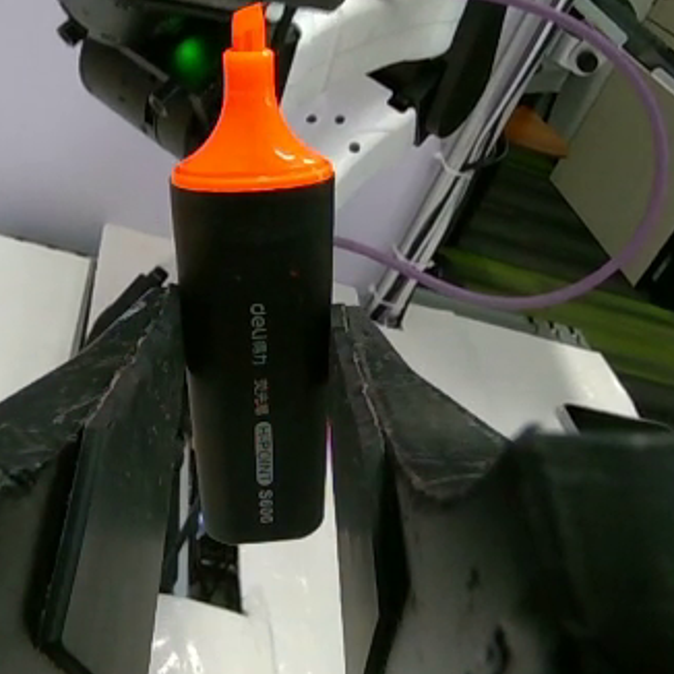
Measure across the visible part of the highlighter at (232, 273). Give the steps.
Physical size ≈ 2.6 cm
Edges: (178, 273), (331, 273)
Apparent size = 331 - 178 = 153 px
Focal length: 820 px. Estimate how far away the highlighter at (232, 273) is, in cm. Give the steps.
Depth = focal length × physical size / apparent size = 820 × 2.6 / 153 = 13.9 cm
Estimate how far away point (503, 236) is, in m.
3.18
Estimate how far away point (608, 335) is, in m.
2.81
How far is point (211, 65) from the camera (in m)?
0.31
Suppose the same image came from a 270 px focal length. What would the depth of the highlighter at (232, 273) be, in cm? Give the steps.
Depth = focal length × physical size / apparent size = 270 × 2.6 / 153 = 4.6 cm
